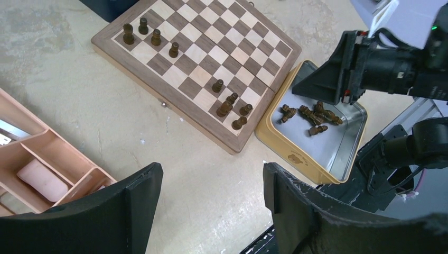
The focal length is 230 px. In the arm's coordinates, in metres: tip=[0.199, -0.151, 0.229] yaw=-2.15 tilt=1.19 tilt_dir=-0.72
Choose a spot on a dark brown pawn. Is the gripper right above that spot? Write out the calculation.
Dark brown pawn: pixel (128, 36)
Going straight down, the gripper lands at: (172, 190)
Gap right in the picture ≈ -0.093 m
Gap up in the picture ≈ 0.220 m
Picture right, in the arm's axes = (cos(yaw), sin(yaw)) = (cos(-2.15), sin(-2.15)) = (-0.547, -0.837)
Picture up, in the arm's axes = (-sin(yaw), cos(yaw)) = (0.837, -0.547)
Move = gap right × picture right + gap up × picture up = -0.093 × (-0.547, -0.837) + 0.220 × (0.837, -0.547) = (0.235, -0.042) m
New position = tip + move = (0.199, -0.151) + (0.235, -0.042) = (0.434, -0.193) m
Distance to move = √(0.235² + (-0.042)²) = 0.239 m
Lined up (within 0.02 m)? 0.239 ≥ 0.02, so no
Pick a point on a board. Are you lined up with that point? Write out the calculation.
Board: pixel (237, 50)
Going straight down, the gripper lands at: (172, 190)
Gap right in the picture ≈ 0.094 m
Gap up in the picture ≈ 0.255 m
Picture right, in the arm's axes = (cos(yaw), sin(yaw)) = (cos(-2.15), sin(-2.15)) = (-0.547, -0.837)
Picture up, in the arm's axes = (-sin(yaw), cos(yaw)) = (0.837, -0.547)
Move = gap right × picture right + gap up × picture up = 0.094 × (-0.547, -0.837) + 0.255 × (0.837, -0.547) = (0.162, -0.218) m
New position = tip + move = (0.199, -0.151) + (0.162, -0.218) = (0.361, -0.369) m
Distance to move = √(0.162² + (-0.218)²) = 0.272 m
Lined up (within 0.02 m)? 0.272 ≥ 0.02, so no
